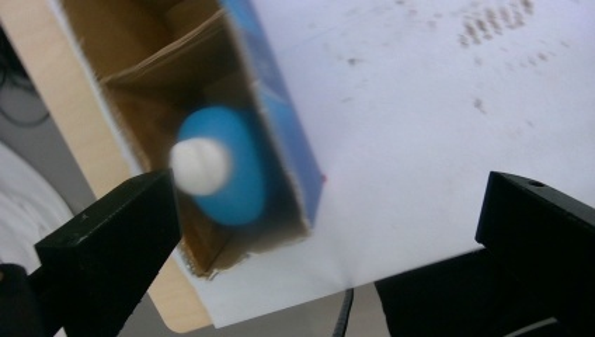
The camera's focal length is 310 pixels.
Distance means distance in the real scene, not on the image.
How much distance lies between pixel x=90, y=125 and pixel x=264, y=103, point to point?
Looks like 33.0 centimeters.
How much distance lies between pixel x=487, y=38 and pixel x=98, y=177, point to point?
Looks like 50.6 centimeters.
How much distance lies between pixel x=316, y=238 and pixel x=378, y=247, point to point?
Looks like 7.6 centimeters.
